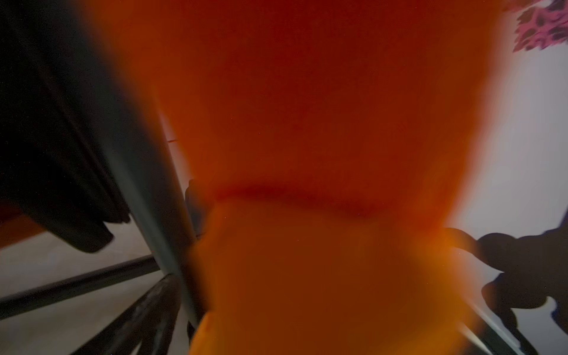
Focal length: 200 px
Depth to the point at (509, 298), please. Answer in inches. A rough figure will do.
9in.
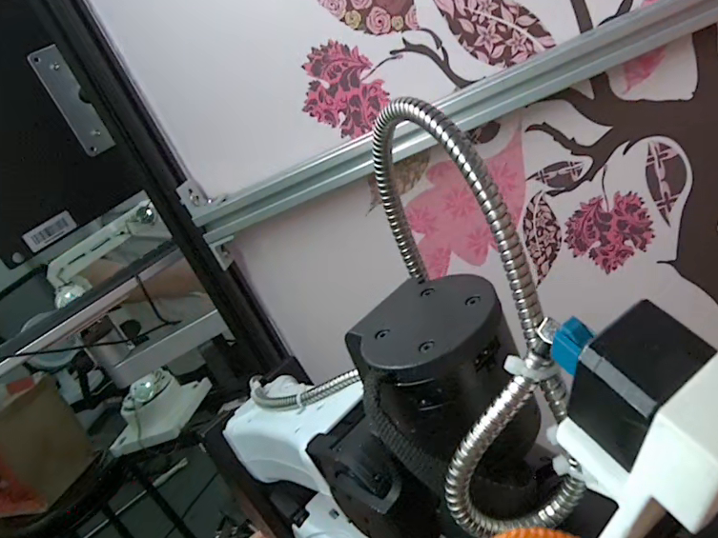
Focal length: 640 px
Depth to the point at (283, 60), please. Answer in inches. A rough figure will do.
24in.
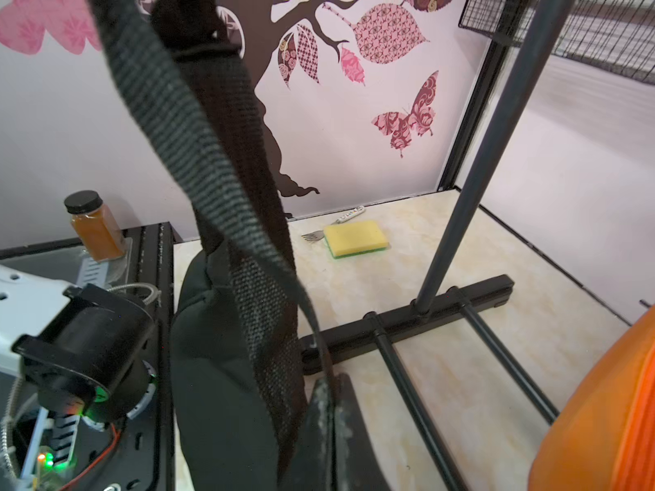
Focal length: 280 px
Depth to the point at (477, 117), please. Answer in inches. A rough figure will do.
26in.
